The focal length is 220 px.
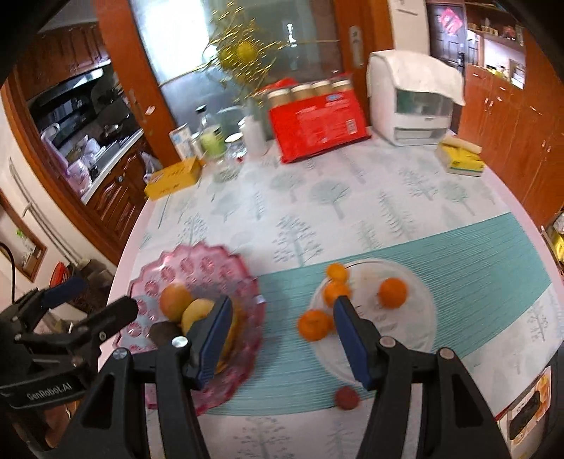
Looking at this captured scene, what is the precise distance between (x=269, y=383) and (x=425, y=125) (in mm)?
726

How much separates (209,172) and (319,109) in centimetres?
38.1

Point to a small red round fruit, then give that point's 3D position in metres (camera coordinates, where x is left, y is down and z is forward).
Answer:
(347,398), at (-0.079, 0.188, 0.203)

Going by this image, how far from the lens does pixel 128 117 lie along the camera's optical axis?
1.36 meters

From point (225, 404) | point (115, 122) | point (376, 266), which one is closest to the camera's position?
point (225, 404)

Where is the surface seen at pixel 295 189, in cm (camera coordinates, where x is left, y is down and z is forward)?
(-2.9, -12.5, 49.1)

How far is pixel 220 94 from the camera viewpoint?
0.58 meters

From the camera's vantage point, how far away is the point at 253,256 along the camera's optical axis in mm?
395

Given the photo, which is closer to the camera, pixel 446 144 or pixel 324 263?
pixel 324 263

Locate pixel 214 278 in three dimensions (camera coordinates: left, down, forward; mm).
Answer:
(113, 59, 342)

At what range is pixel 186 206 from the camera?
0.54 m

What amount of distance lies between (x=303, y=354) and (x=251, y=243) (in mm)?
229

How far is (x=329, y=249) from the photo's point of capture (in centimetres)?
37.4

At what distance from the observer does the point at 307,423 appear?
0.689ft

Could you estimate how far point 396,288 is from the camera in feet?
0.89

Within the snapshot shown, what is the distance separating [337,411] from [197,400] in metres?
0.18

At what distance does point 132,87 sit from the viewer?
1.462ft

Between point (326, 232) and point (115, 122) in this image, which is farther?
point (115, 122)
